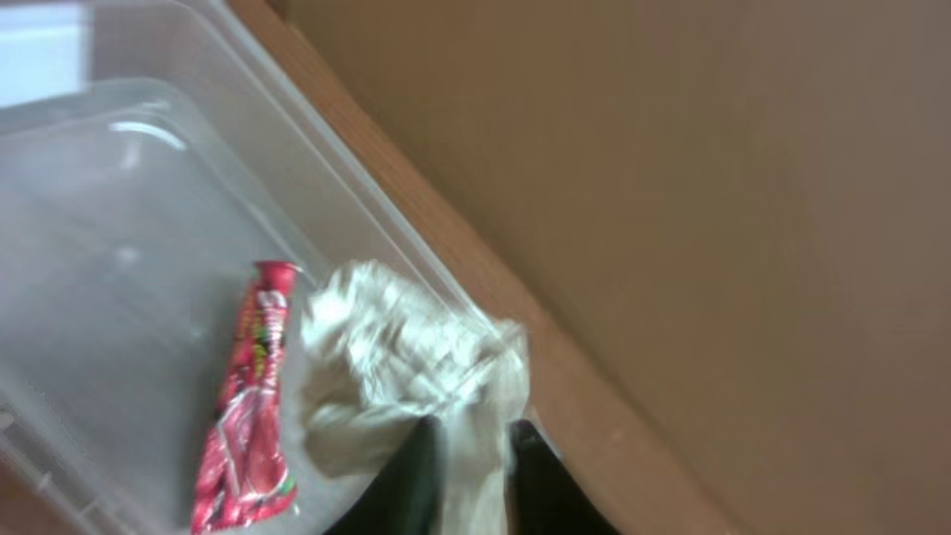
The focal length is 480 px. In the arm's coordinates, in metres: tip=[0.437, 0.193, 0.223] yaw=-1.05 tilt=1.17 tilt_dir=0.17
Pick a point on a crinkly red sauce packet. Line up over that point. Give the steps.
Crinkly red sauce packet: at (245, 488)
Spot straight below the gripper: (199, 521)
Offset right in the image ≈ 0.017 m
Offset up in the image ≈ 0.016 m
Image right, in the arm's axes = (cos(yaw), sin(yaw)) = (cos(-1.05), sin(-1.05)) = (0.498, -0.867)
Image up, in the arm's axes = (-sin(yaw), cos(yaw)) = (0.867, 0.498)
Move = offset right × image right + offset up × image up = 0.017 × (0.498, -0.867) + 0.016 × (0.867, 0.498) = (0.022, -0.007) m
Target = tip + move = (0.437, 0.193) + (0.022, -0.007) = (0.459, 0.186) m
Length of the move = √(0.022² + (-0.007)²) = 0.023 m
Lined up already (within 0.02 m)? 0.023 ≥ 0.02, so no
